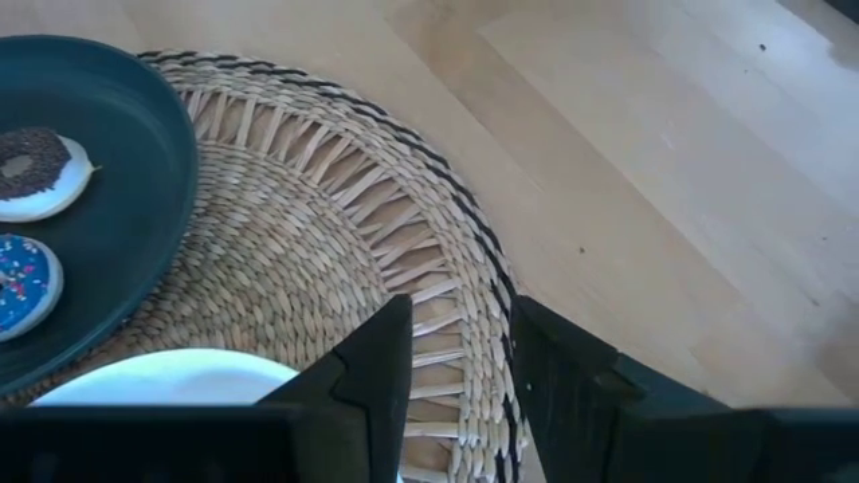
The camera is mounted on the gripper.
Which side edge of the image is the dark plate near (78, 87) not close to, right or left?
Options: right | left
right

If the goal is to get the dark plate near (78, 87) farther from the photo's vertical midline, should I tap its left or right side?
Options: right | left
right

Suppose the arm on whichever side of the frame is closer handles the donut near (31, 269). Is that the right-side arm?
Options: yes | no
no

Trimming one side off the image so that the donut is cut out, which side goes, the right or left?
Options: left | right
left

